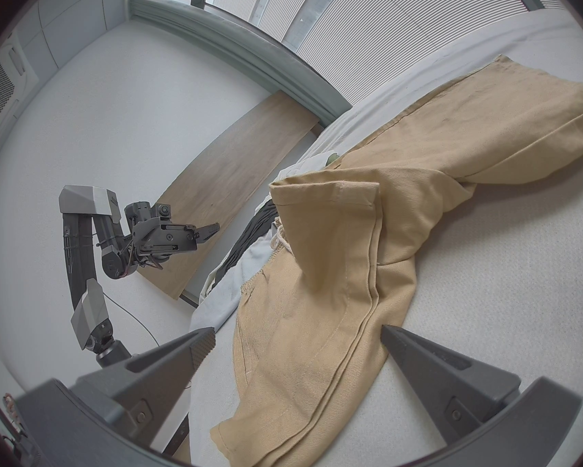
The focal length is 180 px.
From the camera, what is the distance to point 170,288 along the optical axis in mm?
764

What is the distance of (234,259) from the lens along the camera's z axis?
45.3 cm

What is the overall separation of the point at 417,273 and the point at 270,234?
32.0 cm

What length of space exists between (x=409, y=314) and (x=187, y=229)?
0.333m

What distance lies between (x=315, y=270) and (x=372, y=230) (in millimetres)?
58

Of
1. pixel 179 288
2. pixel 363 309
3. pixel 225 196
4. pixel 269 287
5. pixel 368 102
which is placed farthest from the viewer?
pixel 225 196

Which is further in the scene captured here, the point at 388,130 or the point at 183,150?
the point at 183,150

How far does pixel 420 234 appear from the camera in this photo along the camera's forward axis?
3.16 inches

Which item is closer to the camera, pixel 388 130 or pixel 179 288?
pixel 388 130

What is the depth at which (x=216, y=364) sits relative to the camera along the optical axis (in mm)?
231

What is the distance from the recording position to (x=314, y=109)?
113.5 centimetres

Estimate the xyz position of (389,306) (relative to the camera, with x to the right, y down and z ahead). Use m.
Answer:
(0.057, 0.042, 0.089)

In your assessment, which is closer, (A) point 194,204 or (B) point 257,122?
(A) point 194,204

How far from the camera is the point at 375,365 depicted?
2.92 inches

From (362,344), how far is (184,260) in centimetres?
93.4

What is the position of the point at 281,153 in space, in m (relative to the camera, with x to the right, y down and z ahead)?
(-0.066, -0.505, 1.070)

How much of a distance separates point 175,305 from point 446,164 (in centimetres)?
110.3

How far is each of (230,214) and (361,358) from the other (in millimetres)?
937

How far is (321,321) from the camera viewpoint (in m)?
0.121

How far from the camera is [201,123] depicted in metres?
0.938

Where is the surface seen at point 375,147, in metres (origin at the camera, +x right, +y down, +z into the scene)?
(0.131, -0.137, 0.247)

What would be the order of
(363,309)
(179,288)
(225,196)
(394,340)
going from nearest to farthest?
(394,340) → (363,309) → (179,288) → (225,196)

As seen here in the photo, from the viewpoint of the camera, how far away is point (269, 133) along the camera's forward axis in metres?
1.058
